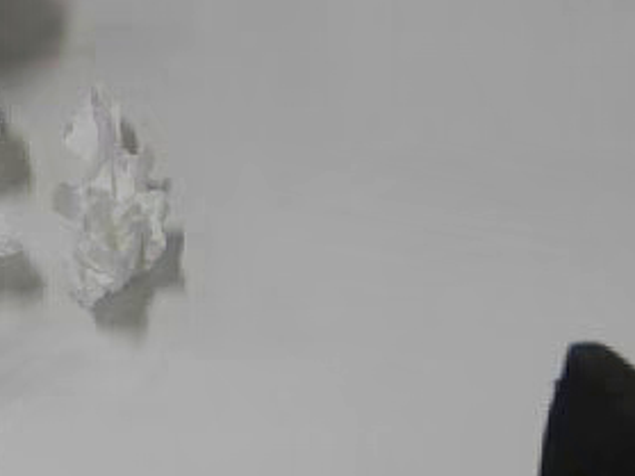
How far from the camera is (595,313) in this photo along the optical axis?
361 mm

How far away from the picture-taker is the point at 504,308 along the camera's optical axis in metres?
0.361

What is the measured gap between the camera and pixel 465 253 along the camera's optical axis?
373mm

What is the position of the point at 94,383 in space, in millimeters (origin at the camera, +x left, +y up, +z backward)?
(68, -45, -342)

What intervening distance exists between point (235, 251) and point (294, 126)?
0.058 meters

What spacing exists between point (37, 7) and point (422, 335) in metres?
0.203

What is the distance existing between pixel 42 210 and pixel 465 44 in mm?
171

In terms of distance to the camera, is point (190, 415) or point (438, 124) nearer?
point (190, 415)

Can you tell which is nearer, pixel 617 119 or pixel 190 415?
pixel 190 415

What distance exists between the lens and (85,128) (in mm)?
368

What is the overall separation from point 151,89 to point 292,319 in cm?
11.1

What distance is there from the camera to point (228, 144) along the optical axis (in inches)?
15.61

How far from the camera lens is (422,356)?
35.0cm

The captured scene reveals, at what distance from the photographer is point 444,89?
1.359 ft

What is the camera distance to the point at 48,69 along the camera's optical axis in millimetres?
414

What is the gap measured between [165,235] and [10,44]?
4.58 inches

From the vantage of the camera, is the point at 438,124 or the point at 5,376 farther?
the point at 438,124

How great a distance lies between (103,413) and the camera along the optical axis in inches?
13.24

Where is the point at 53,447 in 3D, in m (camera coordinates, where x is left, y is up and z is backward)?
(0.078, -0.062, -0.329)

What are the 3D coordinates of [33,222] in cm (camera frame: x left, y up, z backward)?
(9.6, 0.5, -37.4)

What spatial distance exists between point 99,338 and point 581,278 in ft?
0.516
